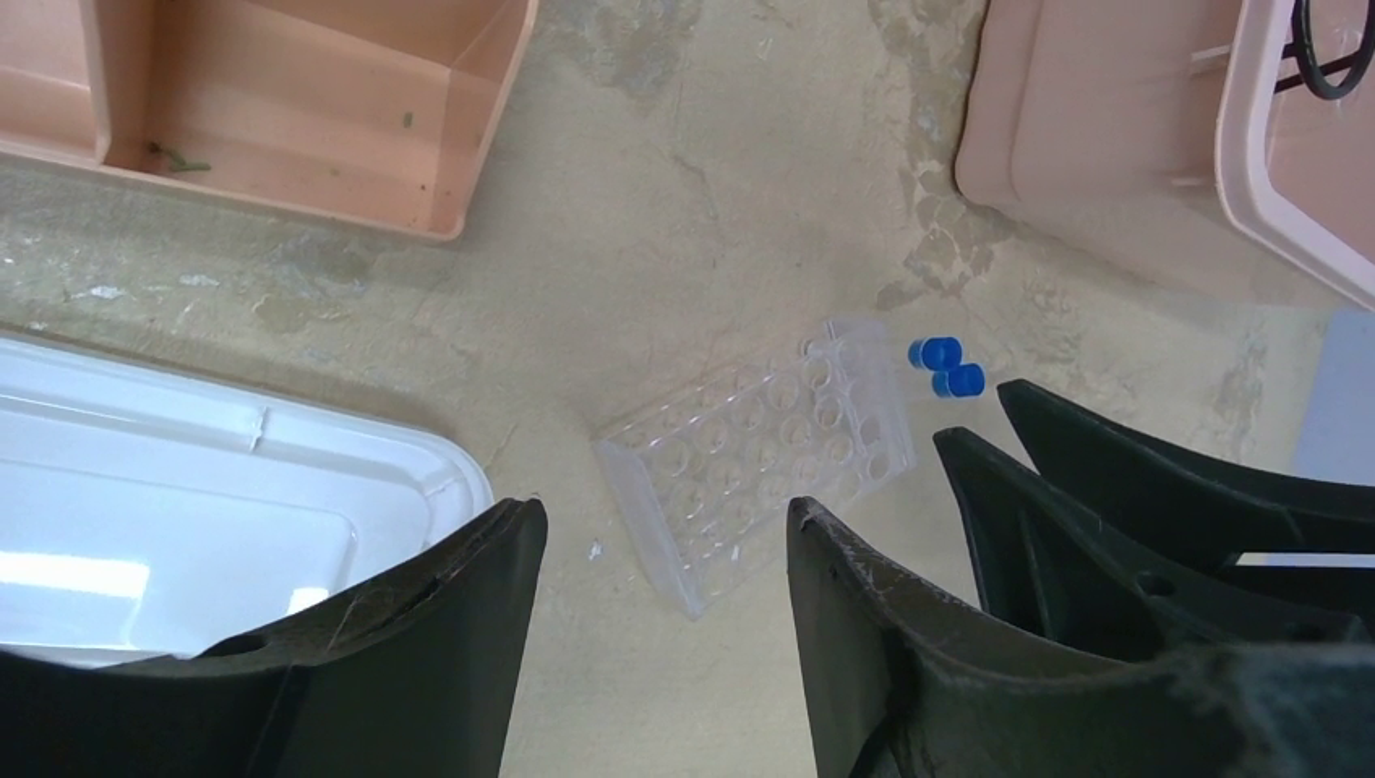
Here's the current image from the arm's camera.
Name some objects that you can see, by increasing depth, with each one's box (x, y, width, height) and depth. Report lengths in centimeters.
white plastic tray: [0, 337, 493, 329], 20.6 cm
pink plastic bin: [0, 0, 538, 240], 22.4 cm
white plastic tray: [1214, 0, 161, 310], 24.9 cm
blue cap: [908, 337, 55, 34], 25.6 cm
pink plastic bin: [955, 0, 420, 308], 26.0 cm
white plastic tray: [595, 318, 321, 301], 30.8 cm

